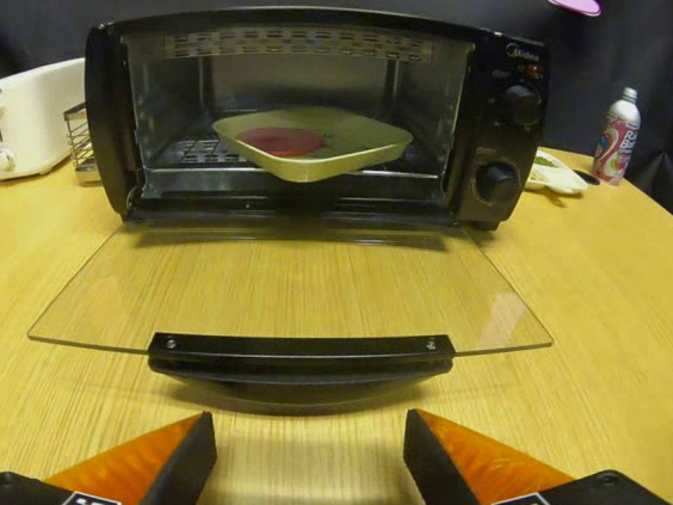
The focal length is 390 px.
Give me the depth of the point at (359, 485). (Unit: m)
0.137
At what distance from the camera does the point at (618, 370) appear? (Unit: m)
0.193
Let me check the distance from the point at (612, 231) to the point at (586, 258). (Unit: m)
0.107
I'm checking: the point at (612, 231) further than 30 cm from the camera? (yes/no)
Yes
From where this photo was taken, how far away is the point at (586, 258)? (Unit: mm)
304
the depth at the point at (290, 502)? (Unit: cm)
12.7
